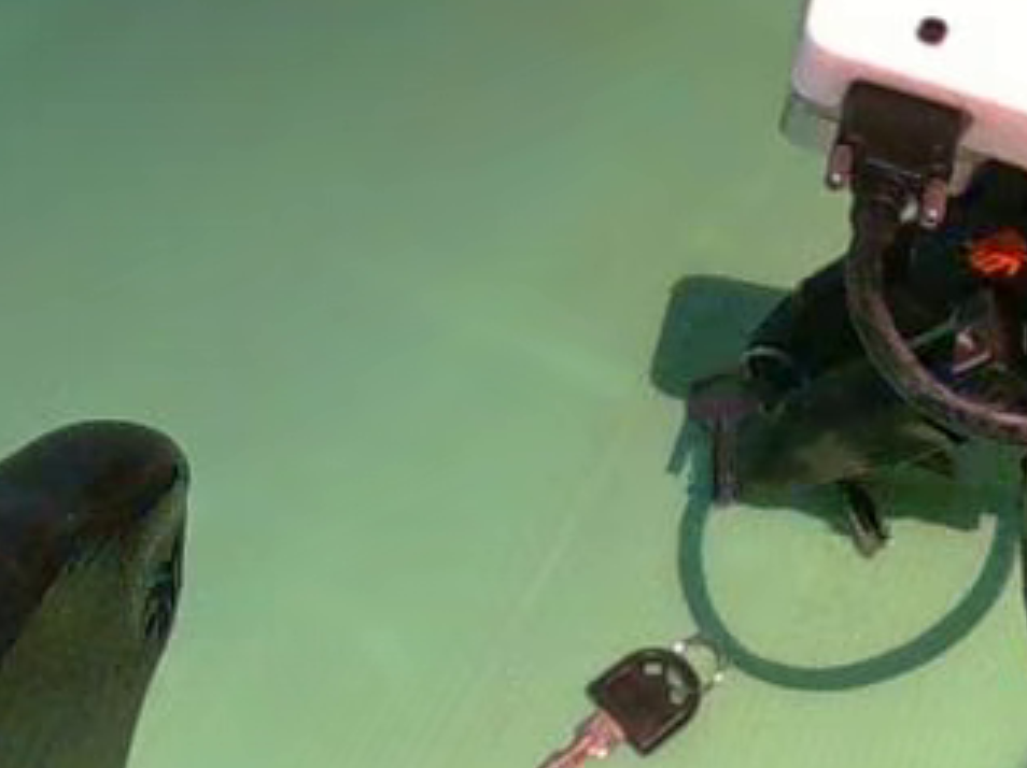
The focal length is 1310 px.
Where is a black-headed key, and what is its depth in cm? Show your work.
Position in the image: (650, 695)
Edge pixels: (595, 678), (649, 751)
Apparent span = √((649 - 595)² + (751 - 678)²) = 91 px
Physical span ≈ 1.9 cm
Depth = focal length · physical span / apparent span = 1310 · 1.9 / 91 = 27.4 cm
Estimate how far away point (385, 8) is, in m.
0.472
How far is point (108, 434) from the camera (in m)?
0.097
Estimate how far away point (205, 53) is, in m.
0.456
